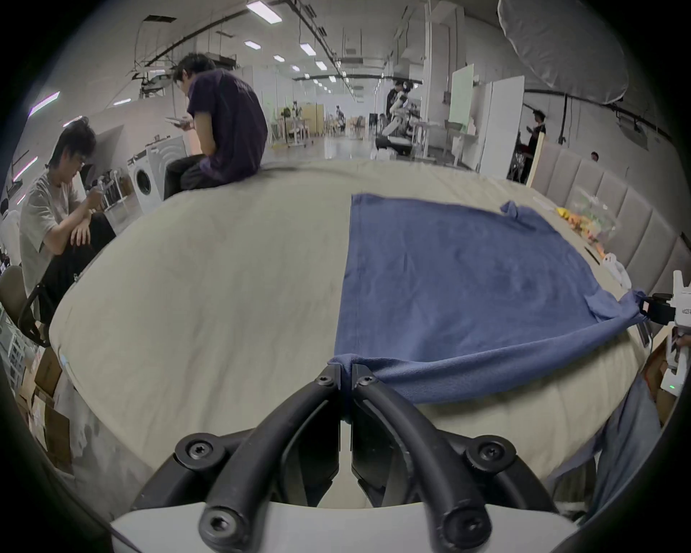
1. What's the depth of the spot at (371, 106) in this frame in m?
4.816 m.
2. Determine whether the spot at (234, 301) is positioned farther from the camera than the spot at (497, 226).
No.
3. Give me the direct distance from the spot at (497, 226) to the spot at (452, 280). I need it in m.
0.272 m.
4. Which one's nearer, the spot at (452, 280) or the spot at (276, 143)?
The spot at (452, 280).
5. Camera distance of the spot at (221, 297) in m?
0.248 m.
